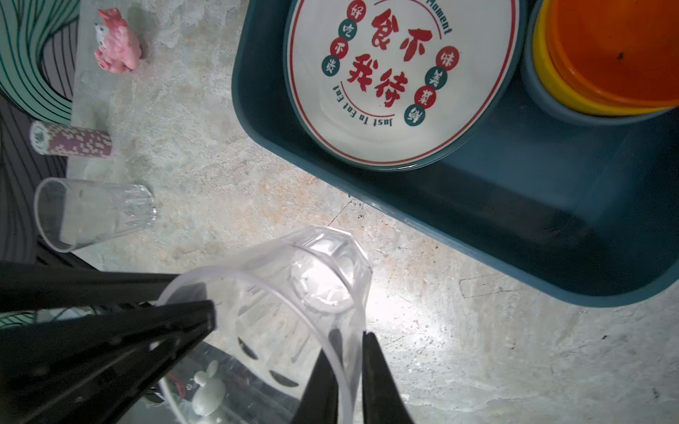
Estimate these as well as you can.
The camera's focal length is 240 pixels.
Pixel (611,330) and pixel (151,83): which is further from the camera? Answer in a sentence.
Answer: Pixel (151,83) is the more distant one.
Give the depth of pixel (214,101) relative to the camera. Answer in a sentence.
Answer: Pixel (214,101) sits about 12.2 in away.
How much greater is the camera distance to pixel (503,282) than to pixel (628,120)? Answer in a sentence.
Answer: My estimate is 3.0 in.
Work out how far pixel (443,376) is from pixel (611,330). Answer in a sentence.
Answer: It's about 6.3 in.
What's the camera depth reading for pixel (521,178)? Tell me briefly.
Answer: Somewhere near 8.7 in.
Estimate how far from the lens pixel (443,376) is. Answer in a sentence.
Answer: That's 10.4 in.
